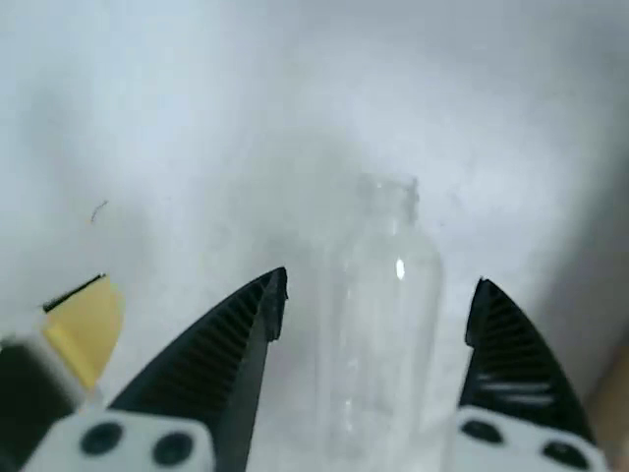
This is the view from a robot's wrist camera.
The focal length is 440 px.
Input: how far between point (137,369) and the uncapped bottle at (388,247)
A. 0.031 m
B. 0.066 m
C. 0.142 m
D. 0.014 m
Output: C
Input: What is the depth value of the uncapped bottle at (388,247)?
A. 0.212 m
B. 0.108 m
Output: A
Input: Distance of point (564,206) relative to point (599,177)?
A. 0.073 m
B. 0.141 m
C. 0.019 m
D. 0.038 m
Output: C
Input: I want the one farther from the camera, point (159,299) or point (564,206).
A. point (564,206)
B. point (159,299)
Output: B
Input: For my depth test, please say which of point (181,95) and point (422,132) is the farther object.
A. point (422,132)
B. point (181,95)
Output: B
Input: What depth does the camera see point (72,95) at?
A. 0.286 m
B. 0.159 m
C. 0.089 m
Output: A
